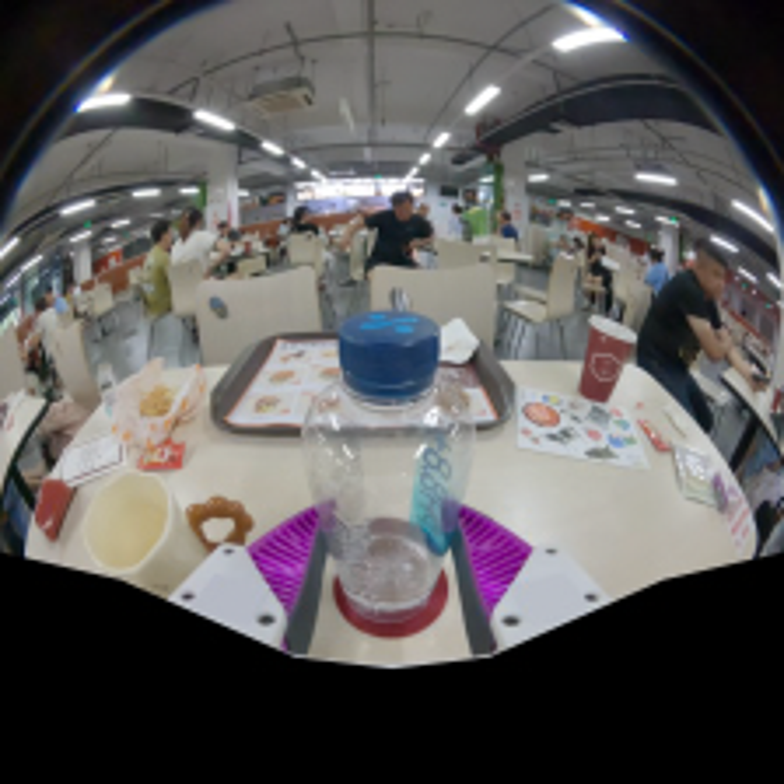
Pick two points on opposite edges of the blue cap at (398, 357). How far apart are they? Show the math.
Actual span ≈ 2.7 cm
Endpoints: (341, 357), (439, 357)
Span in the image = 439 − 341 = 98 px
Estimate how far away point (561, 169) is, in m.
4.607
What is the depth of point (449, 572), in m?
0.215
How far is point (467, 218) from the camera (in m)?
2.112
